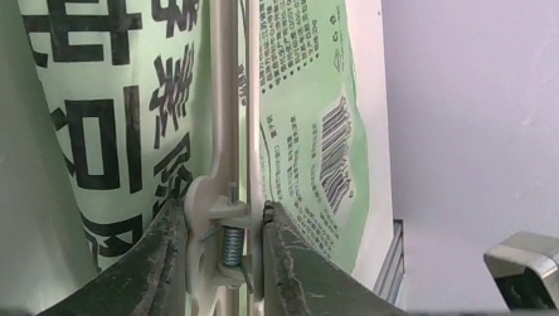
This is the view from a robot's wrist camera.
Out of the spot at pixel (427, 282) and the spot at pixel (140, 56), the one further from the camera is the spot at pixel (427, 282).
Between the spot at pixel (156, 131) and the spot at pixel (325, 189), the object deeper in the scene is the spot at pixel (325, 189).
From the viewpoint of this photo, the spot at pixel (457, 84) is 71 centimetres away.
The actual distance between the spot at pixel (457, 84) and the spot at pixel (77, 258) is close to 64 centimetres.
By my estimate, the spot at pixel (77, 258) is 14 centimetres from the camera.
The range from the camera to the spot at pixel (421, 161) is 75 centimetres.
